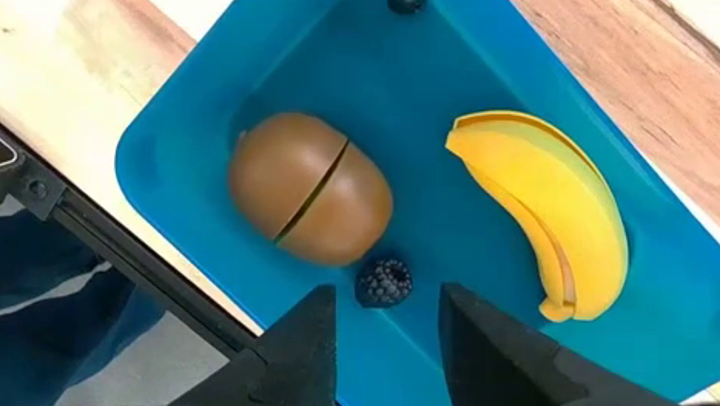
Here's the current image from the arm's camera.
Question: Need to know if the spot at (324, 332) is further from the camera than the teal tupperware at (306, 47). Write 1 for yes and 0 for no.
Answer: 0

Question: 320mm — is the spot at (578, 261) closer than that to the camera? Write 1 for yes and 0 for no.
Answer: 1

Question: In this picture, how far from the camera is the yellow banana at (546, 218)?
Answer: 183mm

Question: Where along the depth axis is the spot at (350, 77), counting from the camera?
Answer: 208mm

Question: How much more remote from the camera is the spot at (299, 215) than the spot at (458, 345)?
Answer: 90mm

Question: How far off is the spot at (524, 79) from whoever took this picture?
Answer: 193mm

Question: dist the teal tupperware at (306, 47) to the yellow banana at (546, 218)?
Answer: 116mm

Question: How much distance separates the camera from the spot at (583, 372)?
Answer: 66mm

